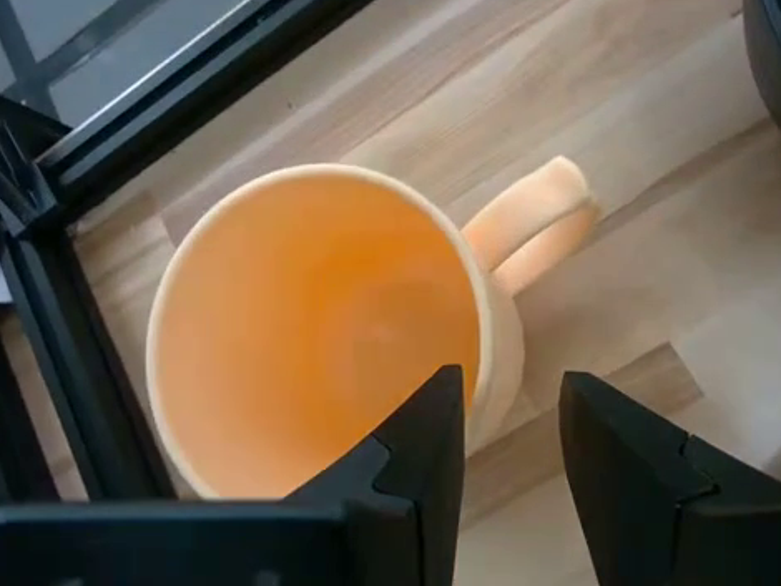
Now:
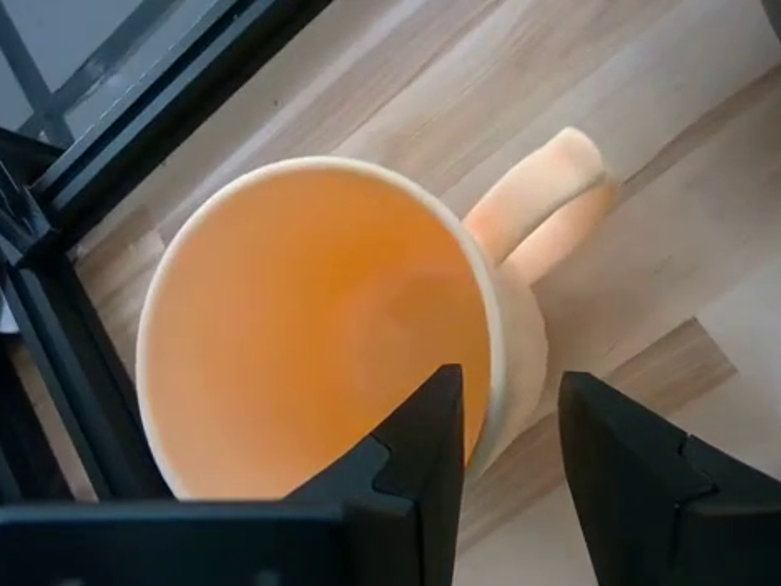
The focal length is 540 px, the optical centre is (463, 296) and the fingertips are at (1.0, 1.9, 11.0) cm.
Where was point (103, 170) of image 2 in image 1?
[115, 151]
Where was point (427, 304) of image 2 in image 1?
[422, 308]
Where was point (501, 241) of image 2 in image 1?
[494, 252]
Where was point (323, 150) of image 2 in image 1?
[334, 154]
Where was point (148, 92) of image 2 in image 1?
[170, 80]
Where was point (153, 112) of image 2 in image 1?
[171, 101]
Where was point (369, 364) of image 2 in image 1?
[363, 361]
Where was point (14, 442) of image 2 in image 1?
out of view
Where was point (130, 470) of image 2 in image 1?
[117, 449]
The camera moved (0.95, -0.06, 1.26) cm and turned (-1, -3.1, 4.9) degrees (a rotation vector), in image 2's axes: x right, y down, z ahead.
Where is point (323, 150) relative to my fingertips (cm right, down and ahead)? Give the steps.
In image 1: (334, 154)
Lens distortion: small
Corrected for the turn = (334, 154) rotated by (1, 3.1, -4.9) degrees = (352, 156)
Disparity in x = 352 − 323 = 29 px
Pixels from centre = 352 − 463 = -111 px
Depth = (focal length × move right − pixels from centre × move ahead) / disparity = (540 × 0.95 − (-111) × 1.26) / 29 = (513 − (-139.86)) / 29 = 652.86 / 29 = 22.5 cm
Right of the camera = (x − centre x) × depth / focal length = (323 − 463) × 22.5 / 540 = -5.8 cm
Down from the camera = (y − centre y) × depth / focal length = (150 − 296) × 22.5 / 540 = -6.1 cm
Offset = (right, down, depth) − fingertips = (-5.8, -6.1, 22.5) − (1.0, 1.9, 11.0) = (-6.8, -8.0, 11.5) cm
Between the fingers? no
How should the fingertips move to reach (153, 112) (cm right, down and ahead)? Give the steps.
In image 1: (171, 101)
Lens distortion: small
Corrected for the turn = (171, 101) rotated by (1, 3.1, -4.9) degrees = (191, 120)
Disparity in x = 191 − 153 = 38 px
Pixels from centre = 191 − 463 = -272 px
Depth = (focal length × move right − pixels from centre × move ahead) / disparity = (540 × 0.95 − (-272) × 1.26) / 38 = (513 − (-342.72)) / 38 = 855.72 / 38 = 22.5 cm
Right of the camera ≈ -13.1 cm
Down from the camera ≈ -7.8 cm
Offset = (right, down, depth) − fingertips = (-13.1, -7.8, 22.5) − (1.0, 1.9, 11.0) = (-14.1, -9.7, 11.5) cm
Between the fingers? no
